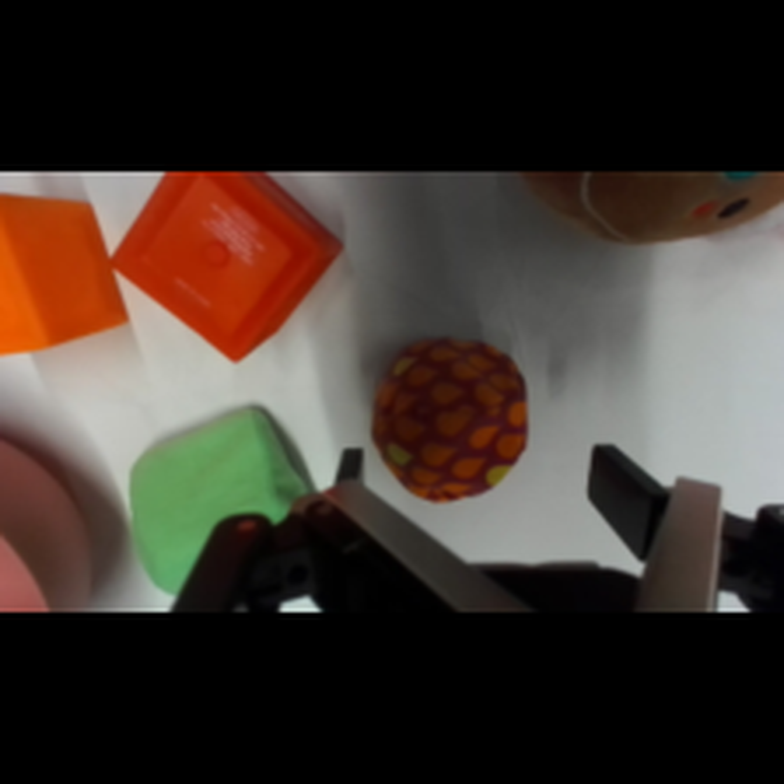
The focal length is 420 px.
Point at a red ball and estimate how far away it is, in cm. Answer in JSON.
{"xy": [453, 418], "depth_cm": 15.7}
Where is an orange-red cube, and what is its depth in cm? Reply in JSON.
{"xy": [229, 253], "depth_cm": 14.4}
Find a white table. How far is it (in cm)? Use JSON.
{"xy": [579, 316], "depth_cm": 19.7}
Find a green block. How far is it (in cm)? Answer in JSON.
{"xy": [211, 491], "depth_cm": 19.6}
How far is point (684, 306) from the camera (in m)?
0.194
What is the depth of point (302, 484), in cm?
21.5
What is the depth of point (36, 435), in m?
0.225
